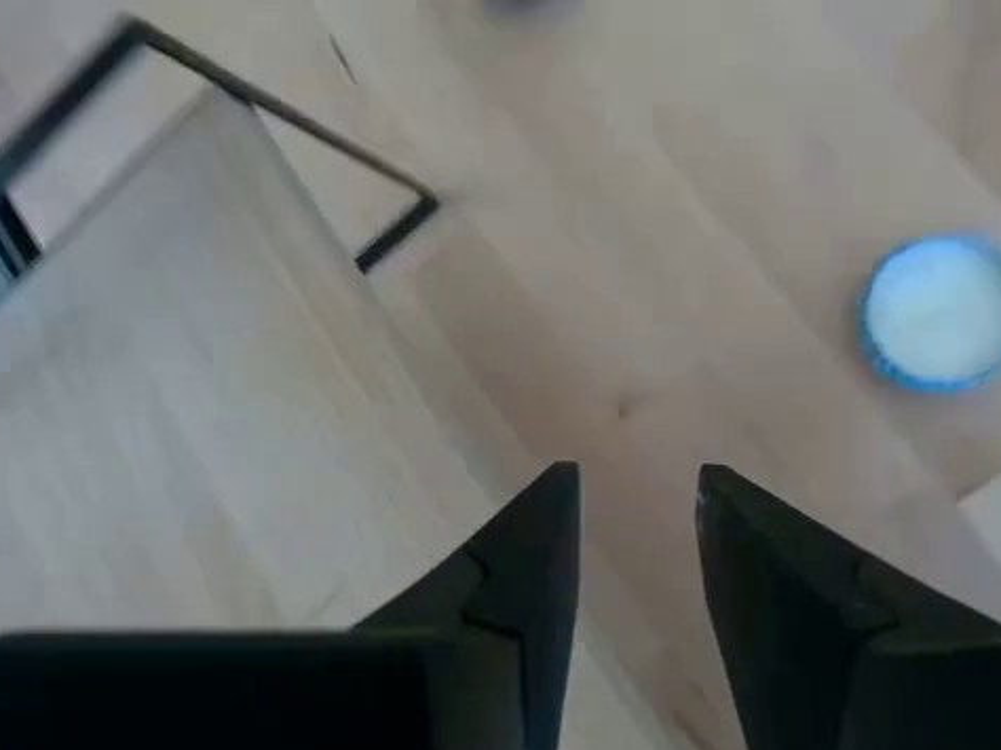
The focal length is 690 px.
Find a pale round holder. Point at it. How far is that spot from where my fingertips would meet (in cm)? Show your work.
Where the fingertips would meet: pixel (648, 495), depth ≈ 10.9 cm
Pale round holder: pixel (942, 309), depth ≈ 26.6 cm
Ahead = object depth − fingertip depth = 26.6 − 10.9 = 15.7 cm
Right of the fingertips ≈ 13.0 cm
Down from the fingertips ≈ -4.5 cm
Total distance = √(ahead² + right² + down²) = √(15.7² + 13.0² + (-4.5)²) = 20.9 cm
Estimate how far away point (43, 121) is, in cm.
19.1
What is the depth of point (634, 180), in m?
0.330
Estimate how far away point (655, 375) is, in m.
0.326
